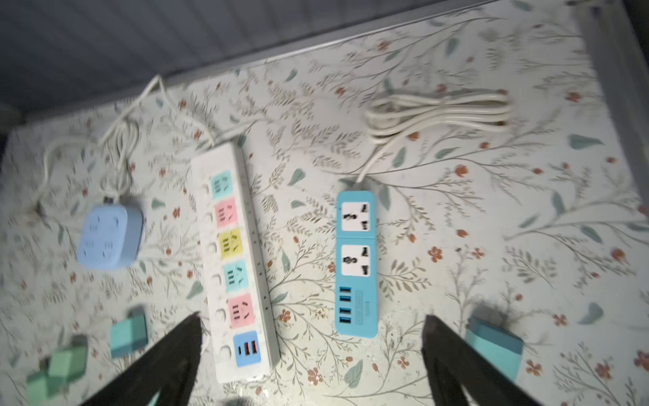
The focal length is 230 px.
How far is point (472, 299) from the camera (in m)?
0.262
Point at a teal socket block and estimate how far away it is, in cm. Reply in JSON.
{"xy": [499, 345], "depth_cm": 22.7}
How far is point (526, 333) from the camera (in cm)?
24.4
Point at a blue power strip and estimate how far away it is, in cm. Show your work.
Position in the image: (357, 305)
Opposite edges: (336, 264), (377, 264)
Size in the image = 377 - 336 = 41 px
True size ≈ 4.8 cm
Distance = focal length * true size / size in the image = 230 * 4.8 / 41 = 26.9 cm
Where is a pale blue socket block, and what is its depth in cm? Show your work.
Position in the image: (111, 231)
Opposite edges: (82, 232), (139, 243)
Size in the image = sqrt((139 - 82)^2 + (243 - 232)^2) = 58 px
True size ≈ 10.2 cm
Distance = focal length * true size / size in the image = 230 * 10.2 / 58 = 40.4 cm
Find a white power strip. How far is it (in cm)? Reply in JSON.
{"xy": [244, 339], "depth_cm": 28.8}
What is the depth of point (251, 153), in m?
0.375
